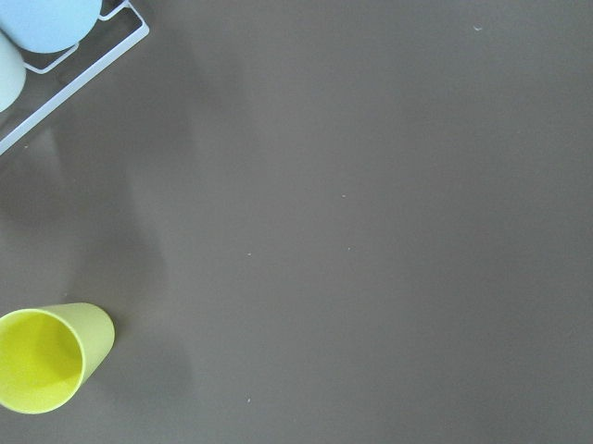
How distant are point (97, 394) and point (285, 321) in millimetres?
189

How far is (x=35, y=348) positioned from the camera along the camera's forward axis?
346 mm

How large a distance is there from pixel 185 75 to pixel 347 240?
0.214 meters

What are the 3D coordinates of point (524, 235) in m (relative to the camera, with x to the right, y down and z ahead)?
(0.212, 0.010, 0.400)

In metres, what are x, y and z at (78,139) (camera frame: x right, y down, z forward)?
(-0.202, -0.079, 0.399)

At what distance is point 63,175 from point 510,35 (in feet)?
1.424

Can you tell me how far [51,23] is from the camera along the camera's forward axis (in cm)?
29.6

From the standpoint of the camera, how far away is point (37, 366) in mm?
340

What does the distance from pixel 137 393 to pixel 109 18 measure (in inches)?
13.67

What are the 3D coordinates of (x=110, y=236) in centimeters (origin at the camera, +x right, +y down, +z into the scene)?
(-17.3, 1.1, 40.0)

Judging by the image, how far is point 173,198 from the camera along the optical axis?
399 mm

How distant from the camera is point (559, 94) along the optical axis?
39.8 cm

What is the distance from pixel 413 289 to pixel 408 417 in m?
0.121

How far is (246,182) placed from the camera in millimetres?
399

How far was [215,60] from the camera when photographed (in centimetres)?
39.7

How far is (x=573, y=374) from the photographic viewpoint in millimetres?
402

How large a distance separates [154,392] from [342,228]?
0.233 m

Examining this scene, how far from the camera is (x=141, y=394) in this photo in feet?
1.318
